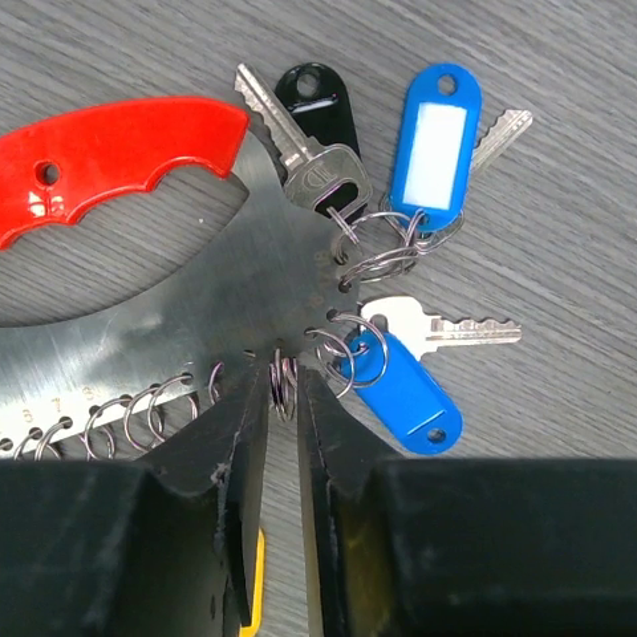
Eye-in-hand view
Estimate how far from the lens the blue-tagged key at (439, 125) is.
around 15.2 cm
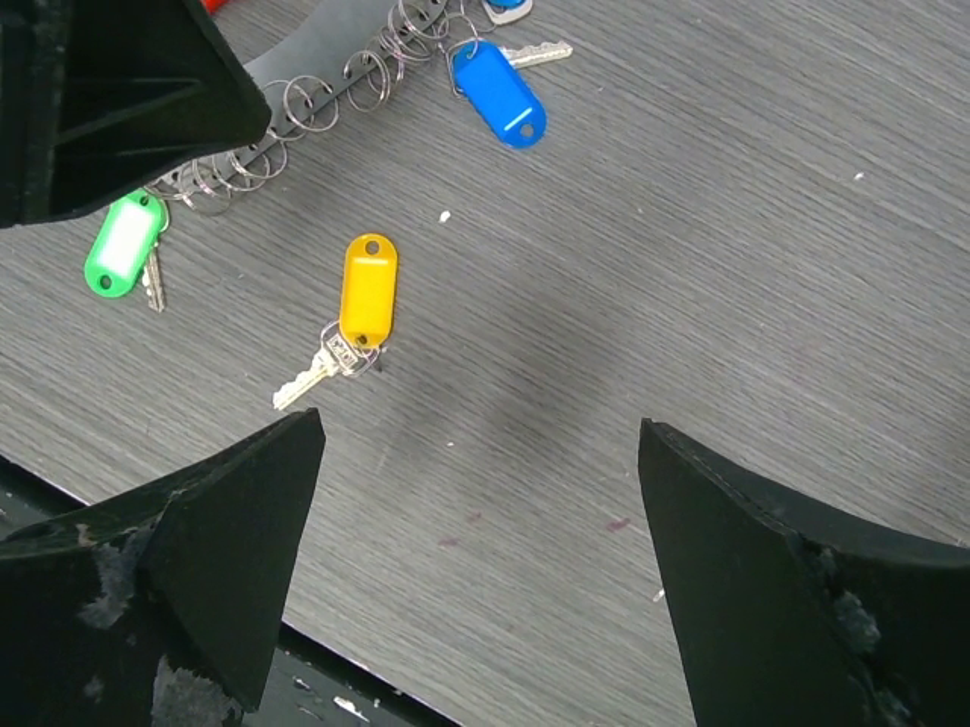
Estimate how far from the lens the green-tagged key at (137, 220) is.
around 25.2 cm
